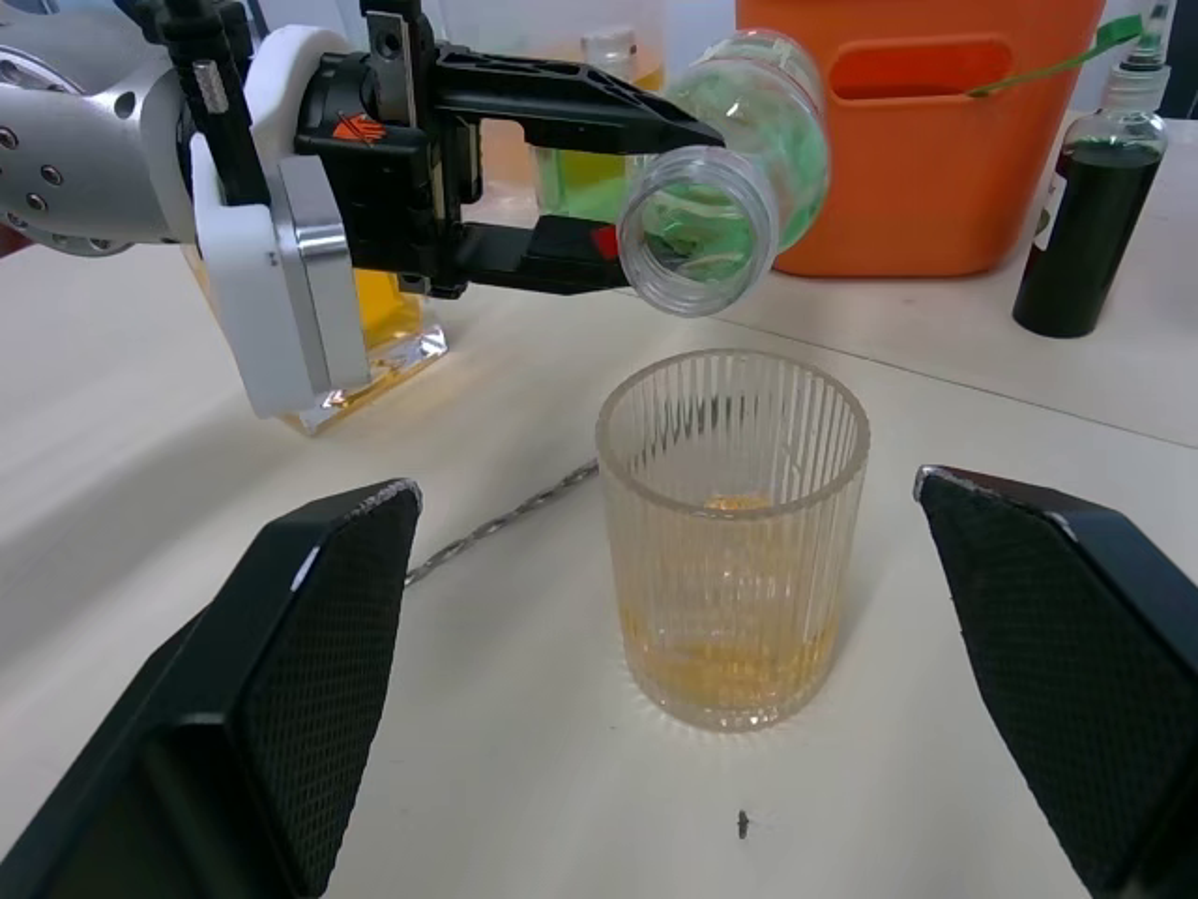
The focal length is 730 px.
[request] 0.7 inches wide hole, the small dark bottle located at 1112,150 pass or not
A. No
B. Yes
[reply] A
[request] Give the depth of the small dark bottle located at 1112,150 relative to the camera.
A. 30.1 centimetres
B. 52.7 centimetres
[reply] A
